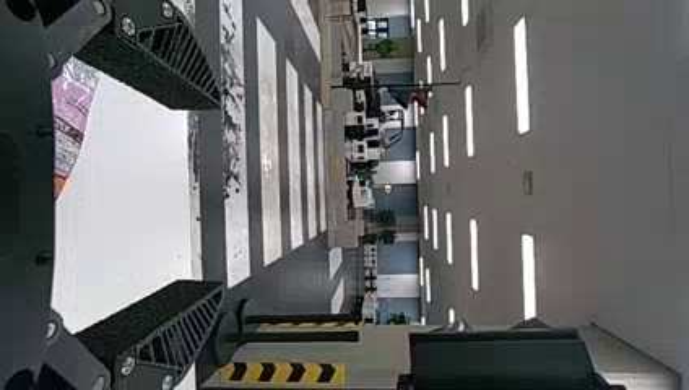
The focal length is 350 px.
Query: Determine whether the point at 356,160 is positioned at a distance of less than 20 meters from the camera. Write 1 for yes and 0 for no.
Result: 1
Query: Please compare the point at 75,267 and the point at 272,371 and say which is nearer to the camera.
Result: The point at 75,267
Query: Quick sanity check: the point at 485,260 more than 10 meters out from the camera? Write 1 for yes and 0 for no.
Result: 0
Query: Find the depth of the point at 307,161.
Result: 5.09 meters
